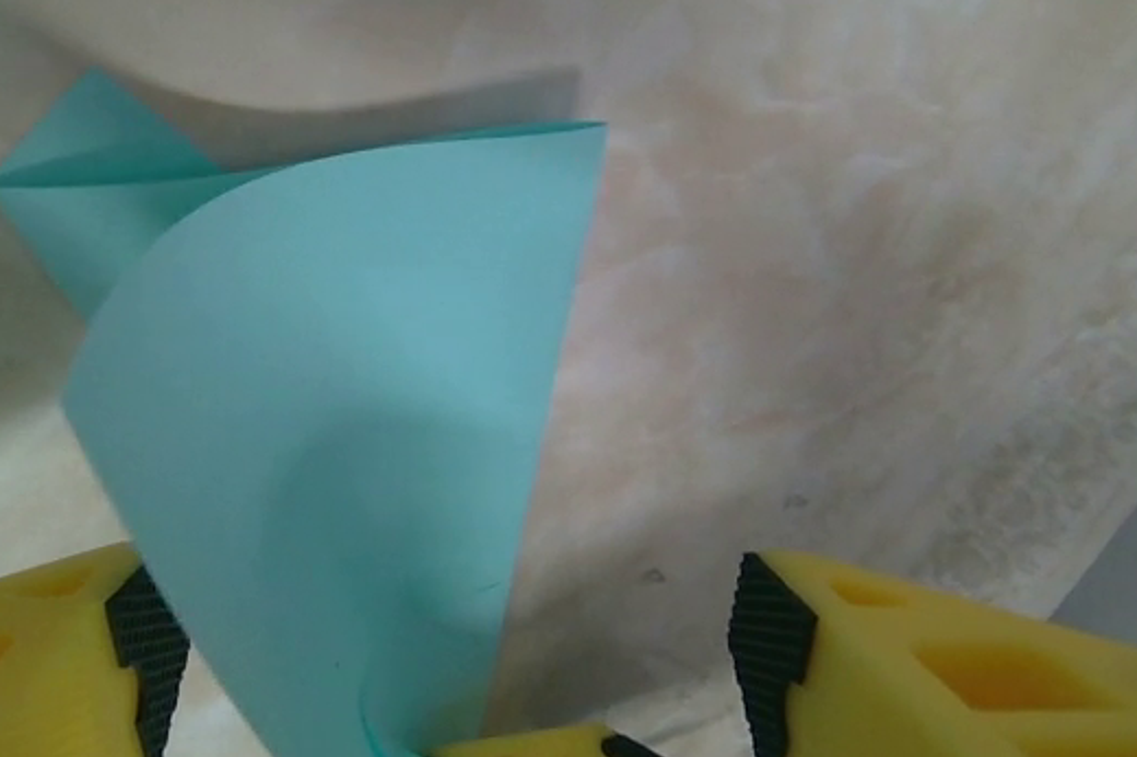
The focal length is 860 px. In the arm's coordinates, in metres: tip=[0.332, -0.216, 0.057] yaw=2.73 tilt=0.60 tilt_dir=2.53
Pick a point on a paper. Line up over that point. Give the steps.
Paper: pixel (385, 289)
Going straight down, the gripper lands at: (302, 384)
Offset right in the image ≈ 0.008 m
Offset up in the image ≈ 0.020 m
Image right, in the arm's axes = (cos(yaw), sin(yaw)) = (cos(2.73), sin(2.73)) = (-0.916, 0.400)
Image up, in the arm's axes = (-sin(yaw), cos(yaw)) = (-0.400, -0.916)
Move = offset right × image right + offset up × image up = 0.008 × (-0.916, 0.400) + 0.020 × (-0.400, -0.916) = (-0.015, -0.015) m
Target = tip + move = (0.332, -0.216) + (-0.015, -0.015) = (0.317, -0.231) m
Distance to move = √((-0.015)² + (-0.015)²) = 0.021 m
Lined up already (within 0.02 m)? 0.021 ≥ 0.02, so no
